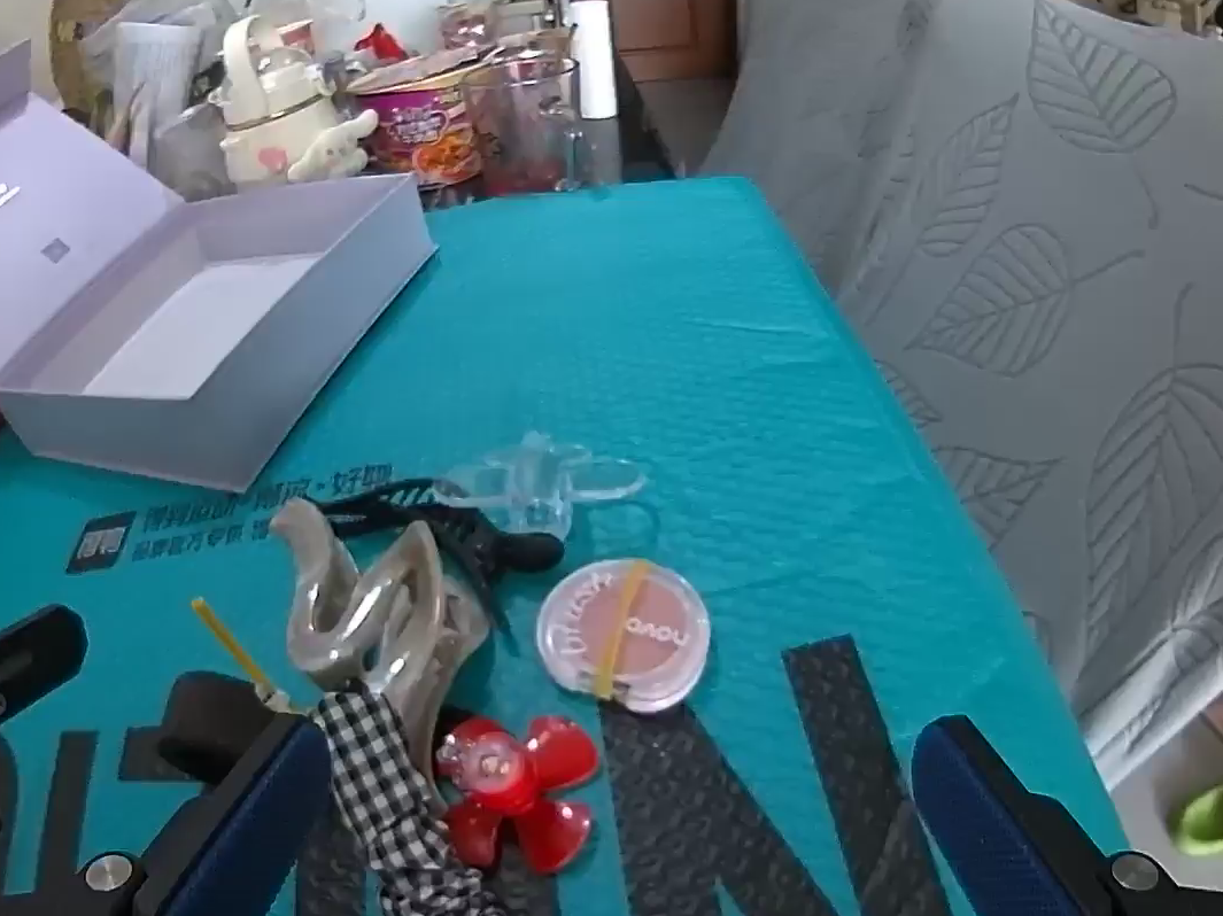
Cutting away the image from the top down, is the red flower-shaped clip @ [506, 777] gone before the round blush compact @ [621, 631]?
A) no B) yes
A)

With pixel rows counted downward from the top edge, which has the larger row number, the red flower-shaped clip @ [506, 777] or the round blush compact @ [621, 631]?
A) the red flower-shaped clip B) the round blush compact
A)

